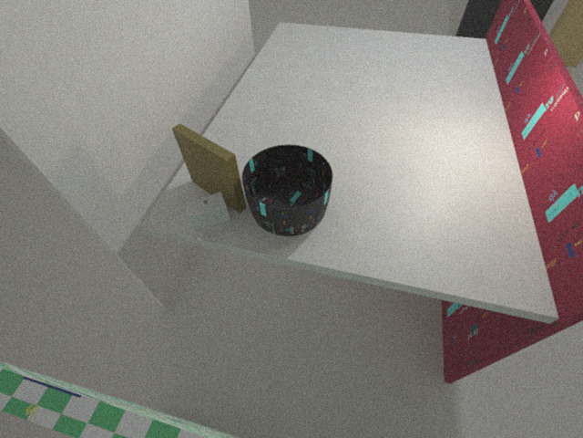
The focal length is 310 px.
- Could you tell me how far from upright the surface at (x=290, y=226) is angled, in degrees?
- approximately 5 degrees
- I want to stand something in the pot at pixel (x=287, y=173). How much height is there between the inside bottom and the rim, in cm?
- approximately 10.9 centimetres
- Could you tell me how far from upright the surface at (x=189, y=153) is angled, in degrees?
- approximately 0 degrees
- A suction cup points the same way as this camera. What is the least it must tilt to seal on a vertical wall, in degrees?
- approximately 53 degrees
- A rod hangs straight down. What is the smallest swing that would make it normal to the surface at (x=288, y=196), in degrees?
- approximately 0 degrees
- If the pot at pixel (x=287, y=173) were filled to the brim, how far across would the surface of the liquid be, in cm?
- approximately 21.1 centimetres
